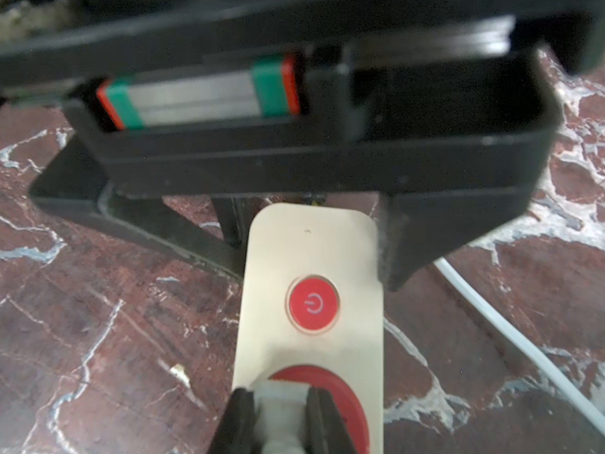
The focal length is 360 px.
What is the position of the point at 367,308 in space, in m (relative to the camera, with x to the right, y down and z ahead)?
(0.020, 0.023, 0.118)

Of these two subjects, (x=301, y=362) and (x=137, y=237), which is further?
(x=301, y=362)

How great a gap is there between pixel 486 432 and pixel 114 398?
14.1 centimetres

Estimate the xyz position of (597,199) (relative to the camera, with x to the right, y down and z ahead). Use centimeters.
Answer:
(14.2, -1.3, 18.4)

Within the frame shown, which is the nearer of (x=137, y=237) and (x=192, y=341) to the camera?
(x=137, y=237)

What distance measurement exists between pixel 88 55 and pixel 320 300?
9.0cm

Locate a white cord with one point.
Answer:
(550, 367)

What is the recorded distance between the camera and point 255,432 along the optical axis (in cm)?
8.0

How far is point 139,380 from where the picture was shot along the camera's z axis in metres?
0.13

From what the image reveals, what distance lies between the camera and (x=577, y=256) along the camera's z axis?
17.6cm

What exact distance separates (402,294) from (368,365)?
0.05 meters

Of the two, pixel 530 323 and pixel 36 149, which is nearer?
pixel 36 149

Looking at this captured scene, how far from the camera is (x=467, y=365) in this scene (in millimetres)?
156

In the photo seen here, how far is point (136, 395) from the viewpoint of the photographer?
0.431ft

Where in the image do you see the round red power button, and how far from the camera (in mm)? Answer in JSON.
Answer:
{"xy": [312, 303], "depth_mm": 117}

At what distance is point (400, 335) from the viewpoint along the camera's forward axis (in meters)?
0.15

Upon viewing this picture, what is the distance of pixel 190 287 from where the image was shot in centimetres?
14.3

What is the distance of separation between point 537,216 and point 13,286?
0.23 meters

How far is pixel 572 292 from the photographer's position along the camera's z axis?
171 millimetres
